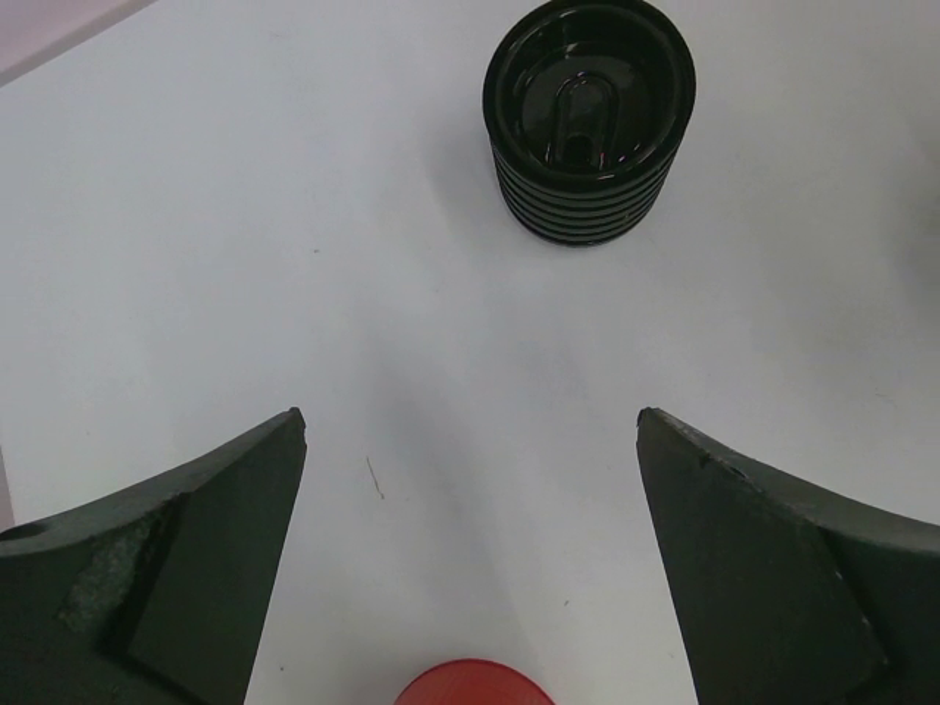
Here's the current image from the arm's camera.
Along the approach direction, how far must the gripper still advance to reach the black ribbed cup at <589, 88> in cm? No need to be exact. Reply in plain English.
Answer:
The black ribbed cup at <589, 88>: 18 centimeters.
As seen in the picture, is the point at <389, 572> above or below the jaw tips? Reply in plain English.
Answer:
In the picture, the point at <389, 572> is below the jaw tips.
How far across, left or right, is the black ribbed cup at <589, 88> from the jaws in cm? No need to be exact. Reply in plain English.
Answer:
About 6 centimeters right.
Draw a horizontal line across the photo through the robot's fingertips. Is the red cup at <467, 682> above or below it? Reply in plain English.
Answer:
In the photo, the red cup at <467, 682> is below the robot's fingertips.
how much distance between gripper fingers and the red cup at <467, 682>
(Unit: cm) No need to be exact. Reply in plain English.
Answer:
Looks like 21 centimeters.
